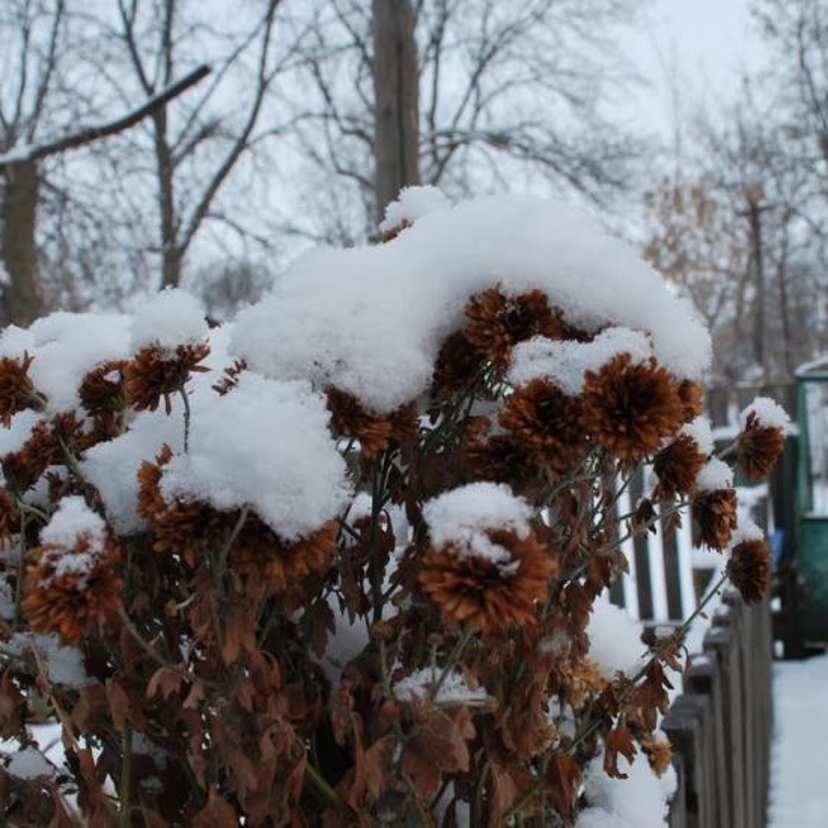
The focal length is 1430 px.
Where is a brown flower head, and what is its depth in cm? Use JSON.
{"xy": [490, 581], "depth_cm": 53.7}
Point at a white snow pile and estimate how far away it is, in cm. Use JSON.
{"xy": [434, 282], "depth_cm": 66.8}
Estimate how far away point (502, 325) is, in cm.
62.8
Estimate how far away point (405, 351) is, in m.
0.632
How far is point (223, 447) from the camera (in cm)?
58.1
